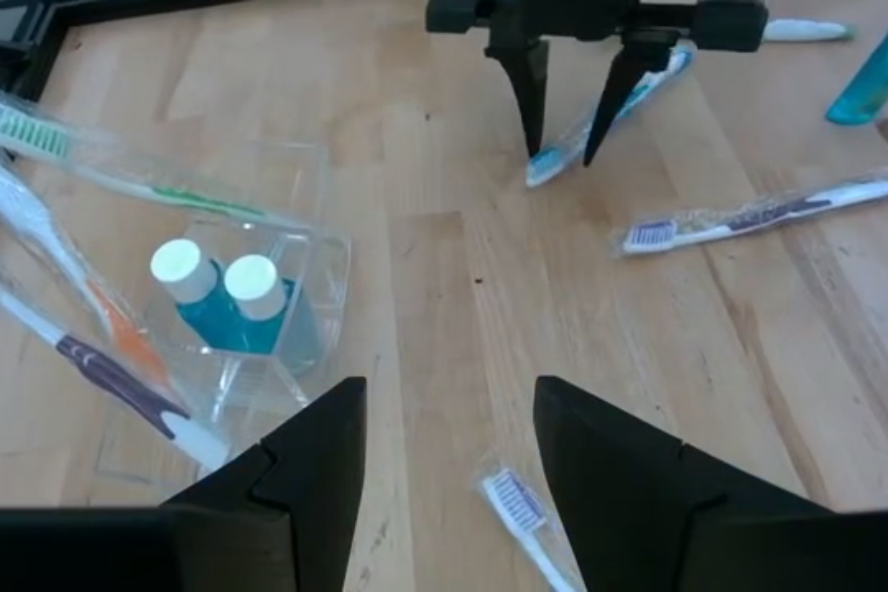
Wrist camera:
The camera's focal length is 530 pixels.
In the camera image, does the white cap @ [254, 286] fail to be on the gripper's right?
yes
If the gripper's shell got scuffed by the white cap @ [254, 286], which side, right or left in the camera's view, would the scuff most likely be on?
left
